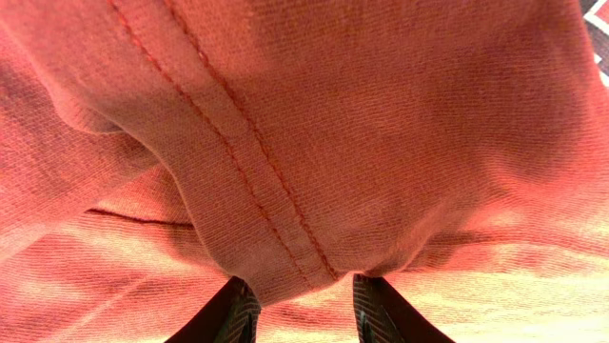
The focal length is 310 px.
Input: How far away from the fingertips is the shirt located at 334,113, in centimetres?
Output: It's 5.5 cm.
